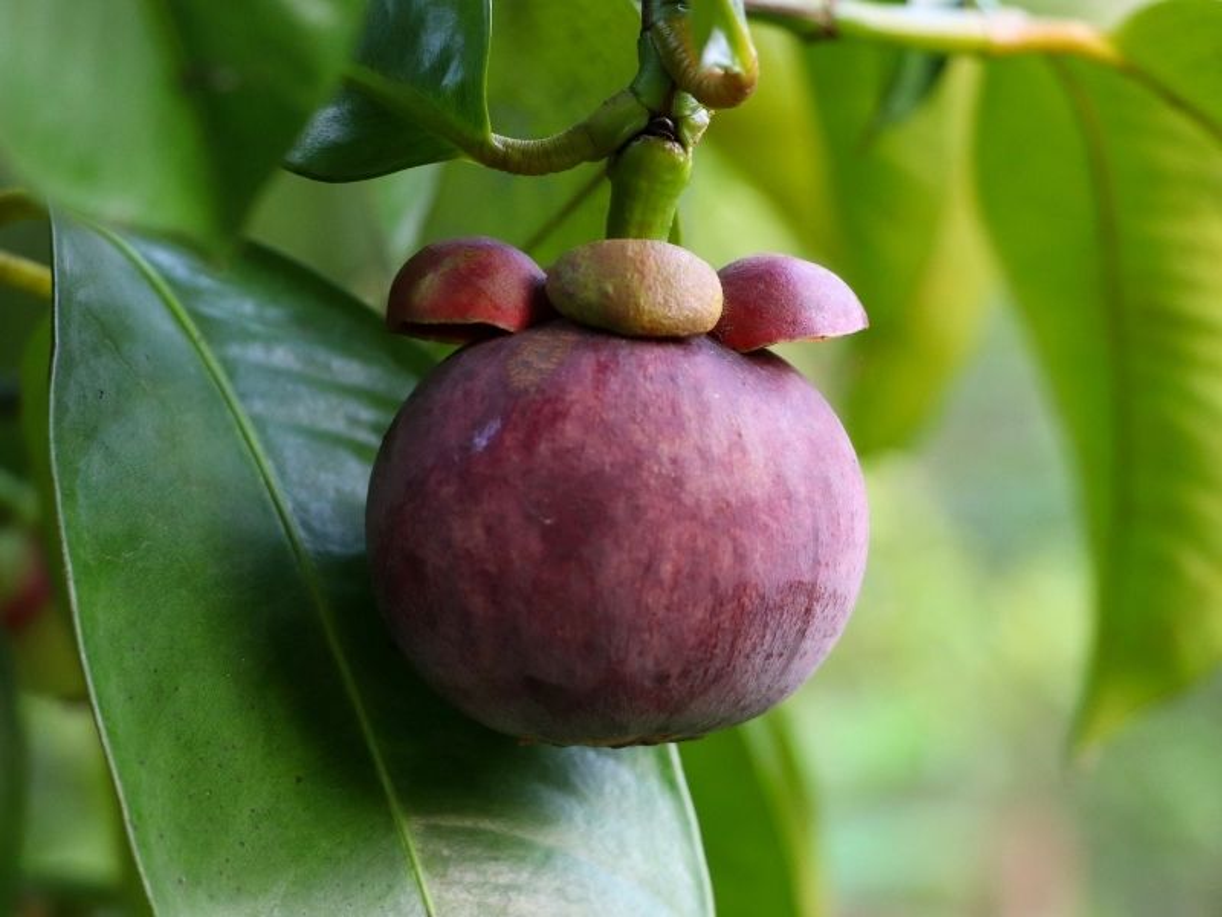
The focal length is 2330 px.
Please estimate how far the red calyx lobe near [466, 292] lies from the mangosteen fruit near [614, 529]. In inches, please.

1.6

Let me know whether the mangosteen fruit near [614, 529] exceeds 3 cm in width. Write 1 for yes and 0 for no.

1

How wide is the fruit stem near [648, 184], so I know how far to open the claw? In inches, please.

0.4

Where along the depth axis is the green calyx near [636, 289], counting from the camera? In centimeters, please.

28.4

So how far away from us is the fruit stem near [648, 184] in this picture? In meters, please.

0.296

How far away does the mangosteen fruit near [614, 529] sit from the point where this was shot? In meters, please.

0.271

